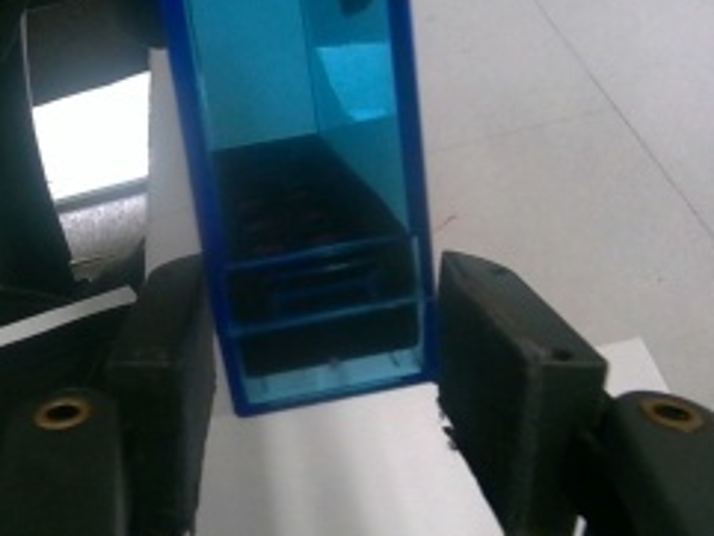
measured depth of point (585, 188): 248 mm
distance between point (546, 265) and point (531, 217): 22 mm
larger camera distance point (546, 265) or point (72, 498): point (546, 265)
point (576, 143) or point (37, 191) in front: point (576, 143)
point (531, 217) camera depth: 242 mm
